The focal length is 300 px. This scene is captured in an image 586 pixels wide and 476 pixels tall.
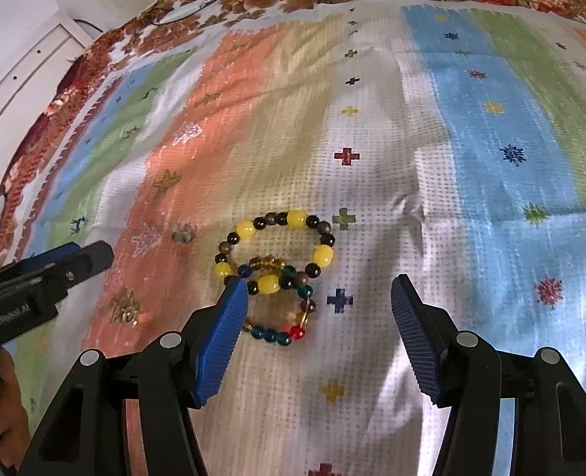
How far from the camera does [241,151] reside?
27.7 centimetres

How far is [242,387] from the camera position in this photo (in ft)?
0.57

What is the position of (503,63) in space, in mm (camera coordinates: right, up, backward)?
(243, 202, -237)

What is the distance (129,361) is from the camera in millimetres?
76

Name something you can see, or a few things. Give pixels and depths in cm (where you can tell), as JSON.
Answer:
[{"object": "multicoloured bead bracelet", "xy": [284, 320]}, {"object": "yellow-and-black bead bracelet", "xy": [276, 250]}, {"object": "striped cloth", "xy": [493, 184], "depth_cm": 17.9}]

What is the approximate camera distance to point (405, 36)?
30.2 centimetres

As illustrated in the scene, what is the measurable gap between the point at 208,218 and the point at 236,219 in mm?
30

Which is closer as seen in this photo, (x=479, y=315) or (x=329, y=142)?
(x=479, y=315)

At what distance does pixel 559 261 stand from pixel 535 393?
0.499 ft

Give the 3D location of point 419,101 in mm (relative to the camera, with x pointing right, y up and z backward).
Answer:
(114, 124, -233)

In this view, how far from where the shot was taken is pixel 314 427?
151 mm

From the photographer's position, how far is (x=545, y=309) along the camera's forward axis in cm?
13.3

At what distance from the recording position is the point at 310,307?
0.602 ft

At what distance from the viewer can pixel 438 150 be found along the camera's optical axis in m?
0.20

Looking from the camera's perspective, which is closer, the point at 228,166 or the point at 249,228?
the point at 249,228

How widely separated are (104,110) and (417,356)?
64.9 cm

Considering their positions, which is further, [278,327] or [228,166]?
[228,166]

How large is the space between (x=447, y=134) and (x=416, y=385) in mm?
190
